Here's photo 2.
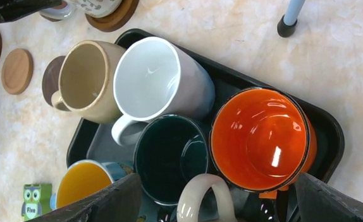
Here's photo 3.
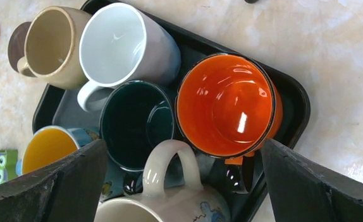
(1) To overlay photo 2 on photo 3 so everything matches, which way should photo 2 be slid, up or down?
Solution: Up
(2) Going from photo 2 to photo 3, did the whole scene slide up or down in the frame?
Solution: Up
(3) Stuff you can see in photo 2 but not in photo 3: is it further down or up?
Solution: Up
